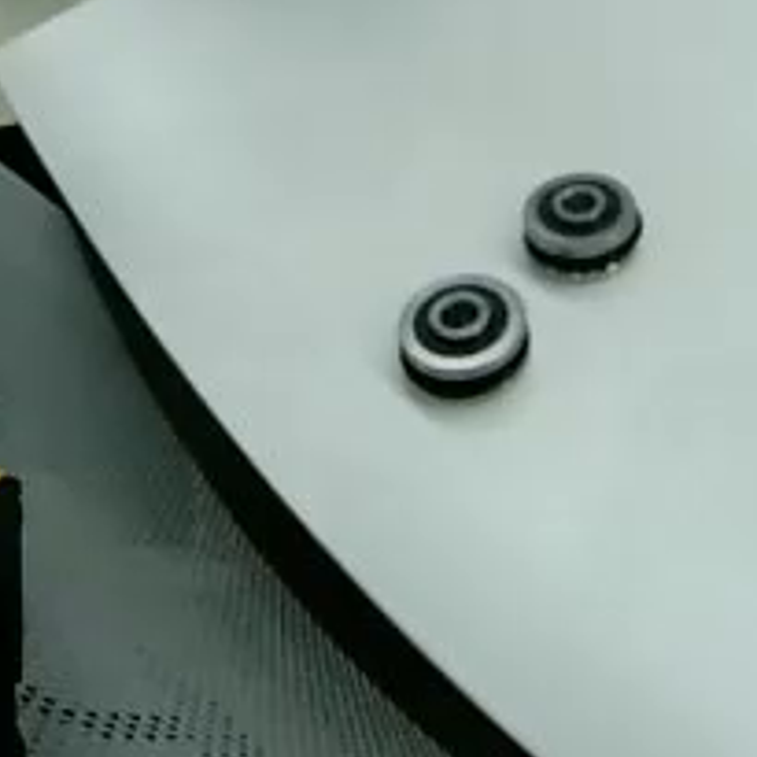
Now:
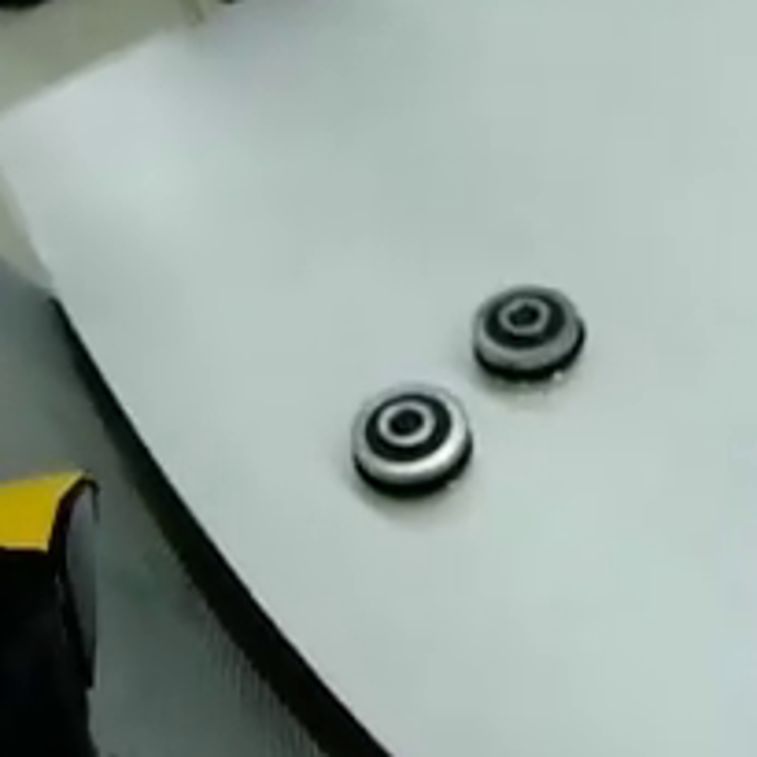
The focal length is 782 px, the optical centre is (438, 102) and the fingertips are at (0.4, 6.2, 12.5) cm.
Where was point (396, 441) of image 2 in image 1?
[448, 334]
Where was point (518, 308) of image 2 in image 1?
[572, 195]
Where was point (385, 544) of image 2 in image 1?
[437, 450]
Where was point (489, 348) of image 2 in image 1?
[542, 236]
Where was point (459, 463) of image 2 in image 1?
[516, 358]
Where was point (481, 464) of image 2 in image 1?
[539, 359]
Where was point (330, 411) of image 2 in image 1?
[374, 307]
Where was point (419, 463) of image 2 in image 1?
[473, 358]
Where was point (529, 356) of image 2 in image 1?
[586, 244]
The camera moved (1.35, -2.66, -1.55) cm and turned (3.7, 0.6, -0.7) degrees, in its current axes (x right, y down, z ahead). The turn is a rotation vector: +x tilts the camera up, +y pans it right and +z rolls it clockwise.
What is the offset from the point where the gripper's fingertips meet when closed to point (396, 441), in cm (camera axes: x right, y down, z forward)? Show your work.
In image 1: (448, 334)
Lens distortion: too large to triangulate
Depth by eye ≈ 24.7 cm
Right of the camera ≈ -1.4 cm
Down from the camera ≈ 11.5 cm
From the fingertips = (right, down, depth) - fingertips = (-1.4, 11.5, 24.7) - (0.4, 6.2, 12.5) = (-1.8, 5.3, 12.2) cm
Would the fingertips close on that exact spot? no
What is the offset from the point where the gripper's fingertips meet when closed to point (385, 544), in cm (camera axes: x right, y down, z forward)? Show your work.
In image 1: (437, 450)
Lens distortion: too large to triangulate
Depth by eye ≈ 23.1 cm
Right of the camera ≈ -1.7 cm
Down from the camera ≈ 14.8 cm
From the fingertips = (right, down, depth) - fingertips = (-1.7, 14.8, 23.1) - (0.4, 6.2, 12.5) = (-2.1, 8.6, 10.6) cm
Would the fingertips close on that exact spot? no
